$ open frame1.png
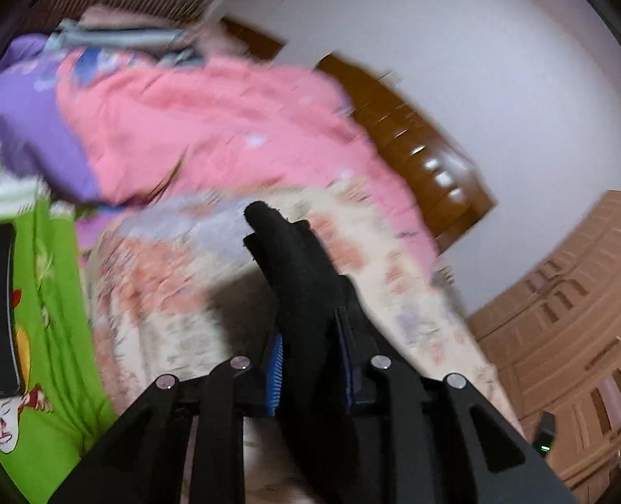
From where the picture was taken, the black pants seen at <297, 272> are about thirteen centimetres away.
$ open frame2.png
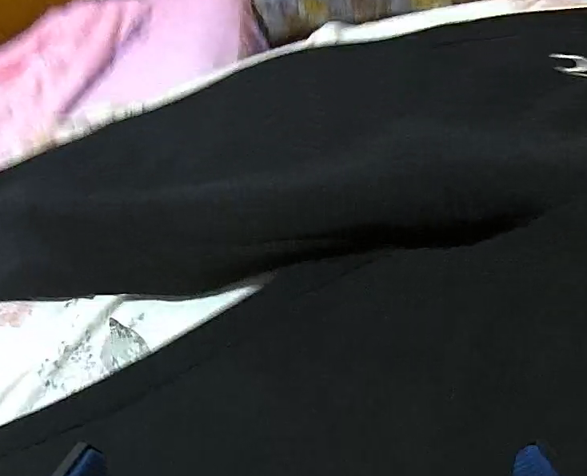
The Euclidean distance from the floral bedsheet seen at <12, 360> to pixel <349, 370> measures twenty-four centimetres.
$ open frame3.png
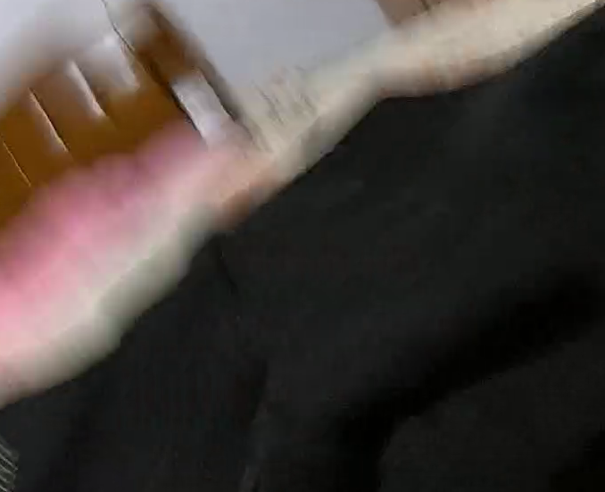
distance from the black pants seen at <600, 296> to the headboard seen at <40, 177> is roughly one hundred eighty-one centimetres
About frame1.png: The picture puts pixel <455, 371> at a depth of thirty-six centimetres.
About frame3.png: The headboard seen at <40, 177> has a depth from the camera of one hundred sixty-five centimetres.
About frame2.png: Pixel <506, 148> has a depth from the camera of twenty-five centimetres.
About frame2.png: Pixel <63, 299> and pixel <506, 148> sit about thirty centimetres from each other.
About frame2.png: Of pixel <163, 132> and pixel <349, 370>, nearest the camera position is pixel <349, 370>.
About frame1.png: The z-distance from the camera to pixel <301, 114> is ninety-two centimetres.
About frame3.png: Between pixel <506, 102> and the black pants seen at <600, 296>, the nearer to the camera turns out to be the black pants seen at <600, 296>.
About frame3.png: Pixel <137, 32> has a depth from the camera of one hundred sixty centimetres.
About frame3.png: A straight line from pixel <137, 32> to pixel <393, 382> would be one hundred seventy-three centimetres long.
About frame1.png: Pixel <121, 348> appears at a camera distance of ten centimetres.
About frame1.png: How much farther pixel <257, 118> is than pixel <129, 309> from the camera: fifty-one centimetres.
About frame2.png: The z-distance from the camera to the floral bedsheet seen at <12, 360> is thirty centimetres.
